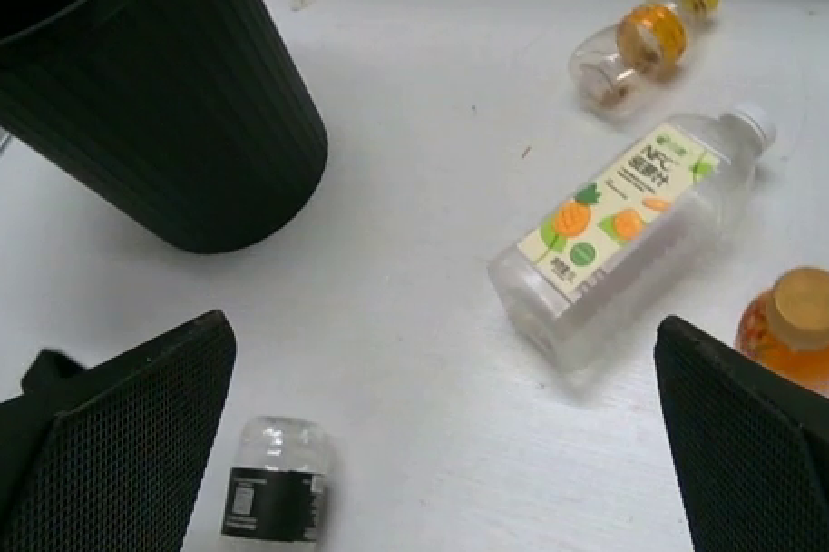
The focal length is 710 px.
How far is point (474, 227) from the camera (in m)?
0.580
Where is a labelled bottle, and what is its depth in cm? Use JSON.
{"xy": [603, 256], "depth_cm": 45.2}
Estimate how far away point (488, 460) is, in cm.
48.7
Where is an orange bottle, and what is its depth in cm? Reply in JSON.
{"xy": [795, 329], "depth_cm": 37.1}
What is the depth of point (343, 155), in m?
0.650
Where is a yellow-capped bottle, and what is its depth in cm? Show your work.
Position in the image: (626, 59)
Edges: (580, 91), (718, 1)
Size in pixels = √((718 - 580)² + (91 - 1)²) = 165 px
Physical size ≈ 14.4 cm
Distance from the camera = focal length · physical size / size in pixels = 710 · 14.4 / 165 = 62.0 cm
